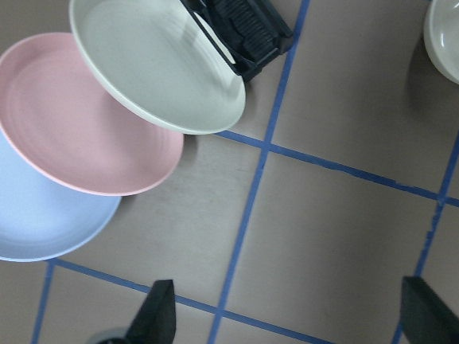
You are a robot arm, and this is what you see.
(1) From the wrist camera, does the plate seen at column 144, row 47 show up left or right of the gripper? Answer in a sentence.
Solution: In this image, the plate seen at column 144, row 47 sits on the gripper's left.
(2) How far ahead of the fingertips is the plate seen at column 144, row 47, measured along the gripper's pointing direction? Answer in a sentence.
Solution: Measured along the approach axis, the fingertips are short of the plate seen at column 144, row 47 by 25.3 centimeters.
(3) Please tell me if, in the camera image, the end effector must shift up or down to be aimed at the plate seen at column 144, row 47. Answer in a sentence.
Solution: From the wrist cam's viewpoint, getting the tool on the plate seen at column 144, row 47 means going up.
